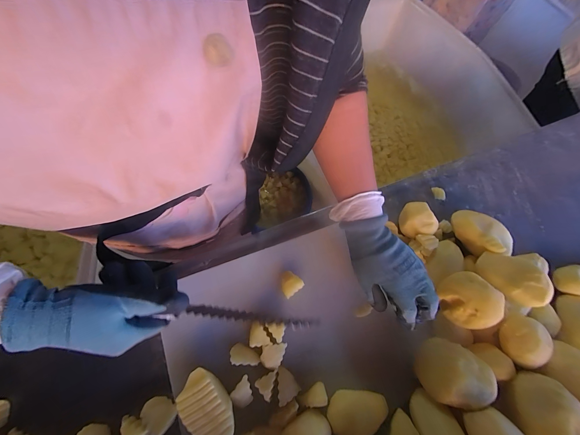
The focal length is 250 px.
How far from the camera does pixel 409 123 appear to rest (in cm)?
107.3

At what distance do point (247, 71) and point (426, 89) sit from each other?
1.249m

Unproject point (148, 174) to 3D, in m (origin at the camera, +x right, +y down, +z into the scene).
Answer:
(-0.098, -0.029, 0.173)

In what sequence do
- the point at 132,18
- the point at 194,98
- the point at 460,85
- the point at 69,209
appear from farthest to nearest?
the point at 460,85 → the point at 69,209 → the point at 194,98 → the point at 132,18

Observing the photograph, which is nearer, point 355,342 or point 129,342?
point 129,342

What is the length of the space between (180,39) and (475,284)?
392 millimetres

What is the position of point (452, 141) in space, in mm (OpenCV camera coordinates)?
(647, -302, 1000)

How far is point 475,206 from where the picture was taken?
18.25 inches

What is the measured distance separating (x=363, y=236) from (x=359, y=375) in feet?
0.608

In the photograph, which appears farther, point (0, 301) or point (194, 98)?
point (0, 301)

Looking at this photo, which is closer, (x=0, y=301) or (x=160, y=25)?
(x=160, y=25)

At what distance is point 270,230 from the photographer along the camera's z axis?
0.405 meters

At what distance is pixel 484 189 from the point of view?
1.574ft

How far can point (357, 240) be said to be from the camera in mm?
312

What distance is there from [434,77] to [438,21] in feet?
0.708

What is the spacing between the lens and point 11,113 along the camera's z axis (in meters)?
0.129

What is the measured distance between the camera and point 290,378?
1.010 ft

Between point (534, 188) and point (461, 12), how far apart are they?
1.101m

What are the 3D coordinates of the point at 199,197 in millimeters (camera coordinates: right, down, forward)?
(-109, -25, 301)

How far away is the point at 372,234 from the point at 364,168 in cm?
8.2

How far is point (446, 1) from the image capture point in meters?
1.132

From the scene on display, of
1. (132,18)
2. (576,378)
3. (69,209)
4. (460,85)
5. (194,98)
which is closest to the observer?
(132,18)

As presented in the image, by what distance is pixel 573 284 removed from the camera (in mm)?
387
